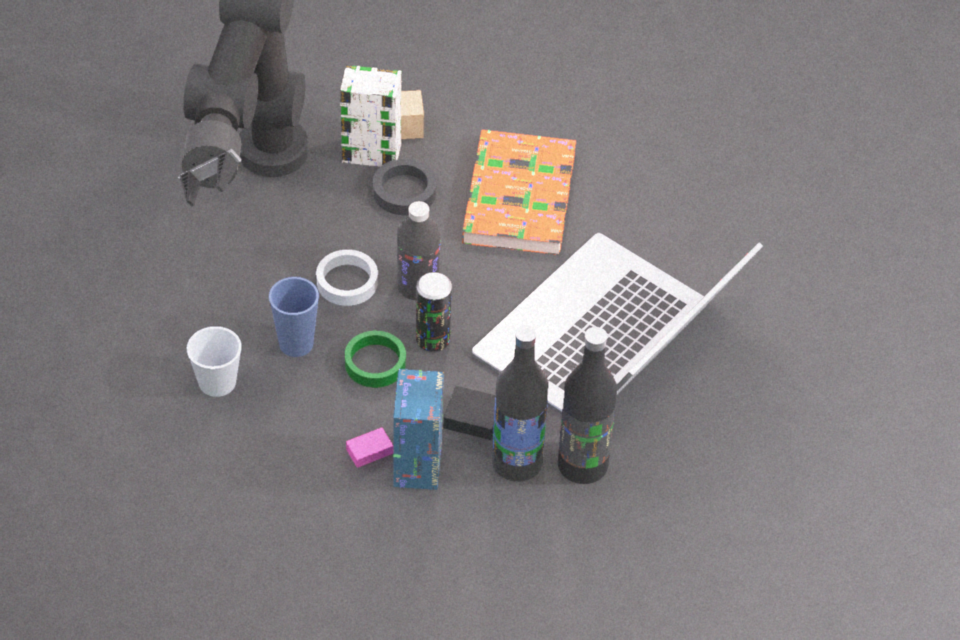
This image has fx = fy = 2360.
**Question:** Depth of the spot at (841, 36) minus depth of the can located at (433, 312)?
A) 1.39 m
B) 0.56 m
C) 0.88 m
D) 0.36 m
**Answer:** B)

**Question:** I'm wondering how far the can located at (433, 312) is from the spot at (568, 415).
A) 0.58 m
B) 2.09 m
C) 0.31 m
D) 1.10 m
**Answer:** C)

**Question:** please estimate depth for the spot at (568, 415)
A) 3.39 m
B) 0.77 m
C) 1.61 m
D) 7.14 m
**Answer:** A)

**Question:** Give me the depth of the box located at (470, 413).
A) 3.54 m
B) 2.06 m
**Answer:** A)

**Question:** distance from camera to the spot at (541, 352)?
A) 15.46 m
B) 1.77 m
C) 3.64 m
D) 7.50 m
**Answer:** C)

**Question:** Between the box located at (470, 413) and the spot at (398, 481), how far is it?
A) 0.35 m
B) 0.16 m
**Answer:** B)

